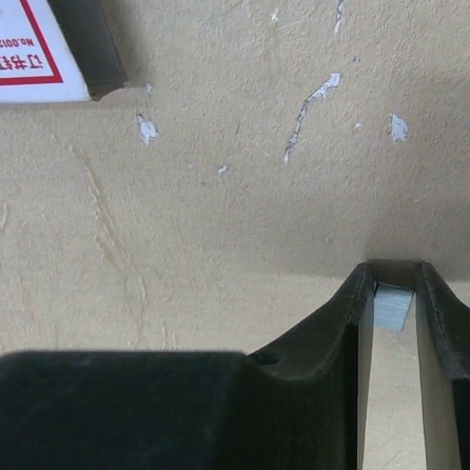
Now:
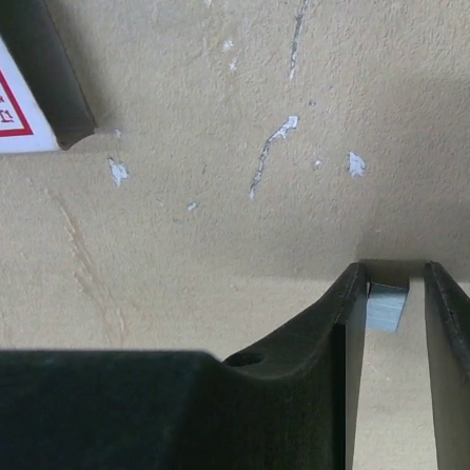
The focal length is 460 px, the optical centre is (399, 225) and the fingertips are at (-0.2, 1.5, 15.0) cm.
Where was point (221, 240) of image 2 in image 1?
[251, 207]
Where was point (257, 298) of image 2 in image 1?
[285, 269]
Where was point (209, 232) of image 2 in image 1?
[238, 197]
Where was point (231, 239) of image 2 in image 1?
[261, 206]
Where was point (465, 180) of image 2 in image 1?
out of view
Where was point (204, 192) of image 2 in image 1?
[236, 154]
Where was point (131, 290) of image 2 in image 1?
[154, 257]
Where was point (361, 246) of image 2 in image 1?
[397, 216]
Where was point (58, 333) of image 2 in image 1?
[78, 300]
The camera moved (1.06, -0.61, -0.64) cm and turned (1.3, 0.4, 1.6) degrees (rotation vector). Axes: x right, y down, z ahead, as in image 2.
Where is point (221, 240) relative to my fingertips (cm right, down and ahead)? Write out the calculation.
In image 1: (251, 207)
Lens distortion: small
Without the rotation = (251, 207) rotated by (-1.3, -0.4, -1.6) degrees = (247, 222)
Parallax in x = 247 - 221 = 26 px
Pixels from centre = 247 - 399 = -152 px
Depth = (focal length * move right - pixels from centre * move ahead) / parallax = (460 * 1.06 - (-152) * (-0.64)) / 26 = (487.6 - 97.28) / 26 = 390.32 / 26 = 15.0 cm
Right of the camera = (x - centre x) * depth / focal length = (221 - 399) * 15.0 / 460 = -5.8 cm
Down from the camera = (y - centre y) * depth / focal length = (240 - 225) * 15.0 / 460 = 0.5 cm
Offset = (right, down, depth) - fingertips = (-5.8, 0.5, 15.0) - (-0.2, 1.5, 15.0) = (-5.6, -1.0, 0.0) cm
Would closing now pinch that exact spot? no
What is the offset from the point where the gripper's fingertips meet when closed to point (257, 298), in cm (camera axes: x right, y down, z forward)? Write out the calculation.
In image 1: (285, 269)
Lens distortion: small
Without the rotation = (285, 269) rotated by (-1.3, -0.4, -1.6) degrees = (283, 283)
Parallax in x = 283 - 257 = 26 px
Pixels from centre = 283 - 399 = -116 px
Depth = (focal length * move right - pixels from centre * move ahead) / parallax = (460 * 1.06 - (-116) * (-0.64)) / 26 = (487.6 - 74.24) / 26 = 413.36 / 26 = 15.9 cm
Right of the camera = (x - centre x) * depth / focal length = (257 - 399) * 15.9 / 460 = -4.9 cm
Down from the camera = (y - centre y) * depth / focal length = (298 - 225) * 15.9 / 460 = 2.5 cm
Offset = (right, down, depth) - fingertips = (-4.9, 2.5, 15.9) - (-0.2, 1.5, 15.0) = (-4.7, 1.0, 0.9) cm
Would closing now pinch that exact spot? maybe
